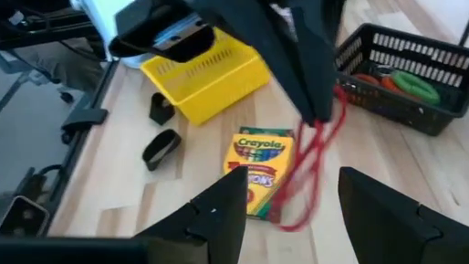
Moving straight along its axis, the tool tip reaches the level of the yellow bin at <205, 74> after 352 millimeters.
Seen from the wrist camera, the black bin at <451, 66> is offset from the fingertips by 212 millimeters right.
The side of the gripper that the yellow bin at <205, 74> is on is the left.
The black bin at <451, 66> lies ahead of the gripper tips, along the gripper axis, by 260 millimeters.
